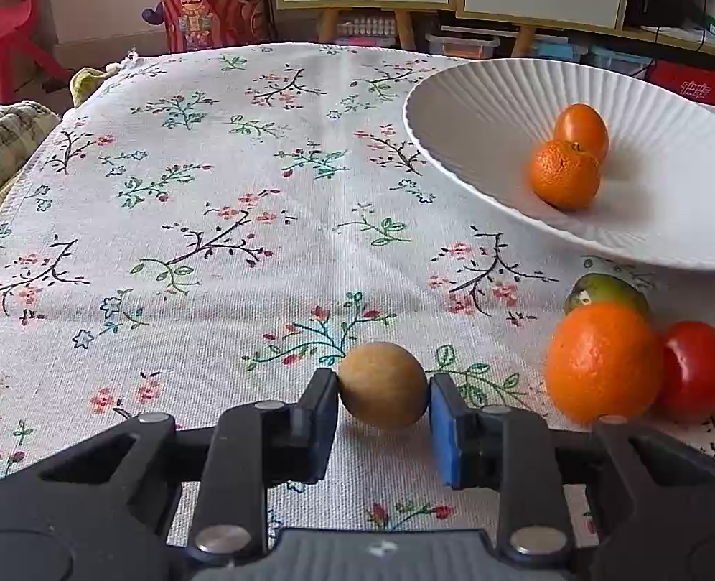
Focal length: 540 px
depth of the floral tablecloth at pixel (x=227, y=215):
249mm
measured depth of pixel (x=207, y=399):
176mm
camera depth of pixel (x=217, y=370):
185mm
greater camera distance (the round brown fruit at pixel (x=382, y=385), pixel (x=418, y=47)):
pixel (x=418, y=47)
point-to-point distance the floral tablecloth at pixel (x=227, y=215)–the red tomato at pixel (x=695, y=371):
210mm
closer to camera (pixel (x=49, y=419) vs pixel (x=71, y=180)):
pixel (x=49, y=419)
